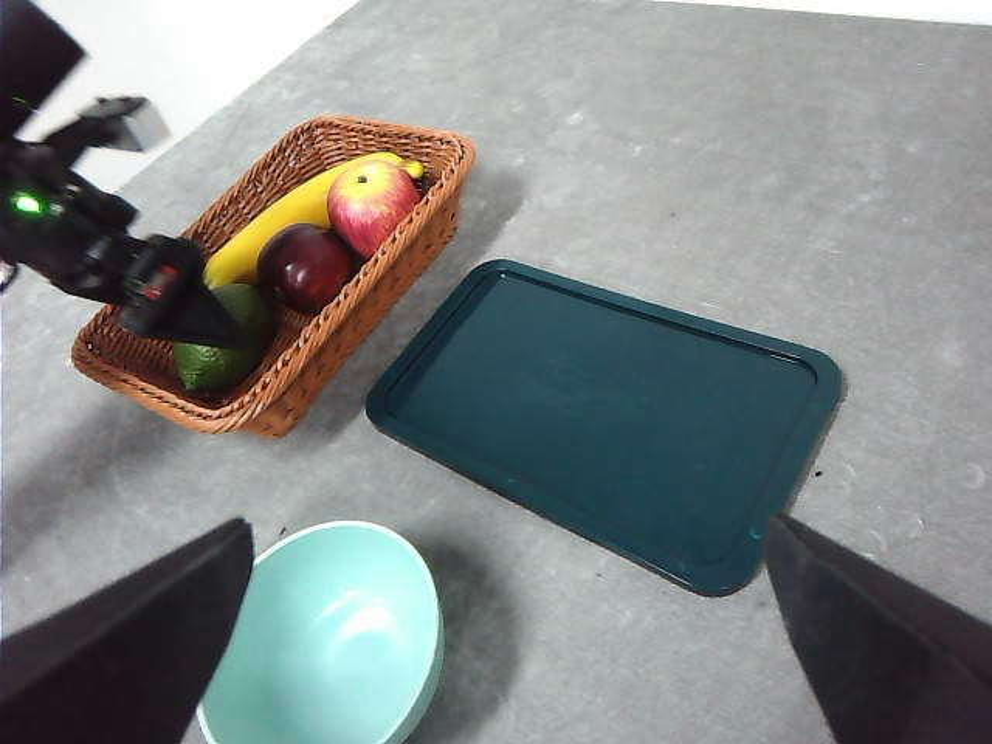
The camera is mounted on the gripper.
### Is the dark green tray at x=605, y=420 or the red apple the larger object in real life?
dark green tray

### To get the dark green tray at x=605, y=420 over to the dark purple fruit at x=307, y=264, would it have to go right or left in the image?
left

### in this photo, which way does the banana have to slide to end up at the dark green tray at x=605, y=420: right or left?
right

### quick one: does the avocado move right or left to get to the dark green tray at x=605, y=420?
right

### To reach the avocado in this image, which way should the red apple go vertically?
down

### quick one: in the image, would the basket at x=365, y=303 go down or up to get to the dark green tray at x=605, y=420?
down

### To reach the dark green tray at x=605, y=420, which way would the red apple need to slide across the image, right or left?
right

